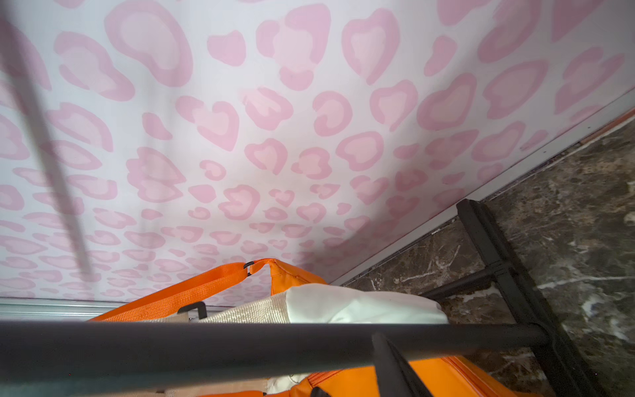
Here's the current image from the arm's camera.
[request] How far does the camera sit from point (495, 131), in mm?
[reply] 262 mm
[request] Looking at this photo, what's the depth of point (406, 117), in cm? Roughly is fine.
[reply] 27 cm
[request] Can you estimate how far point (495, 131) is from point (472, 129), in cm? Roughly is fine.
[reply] 3 cm
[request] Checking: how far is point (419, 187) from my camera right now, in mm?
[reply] 342 mm
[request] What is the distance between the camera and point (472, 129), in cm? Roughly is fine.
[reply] 26 cm
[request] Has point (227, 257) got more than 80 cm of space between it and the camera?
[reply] no
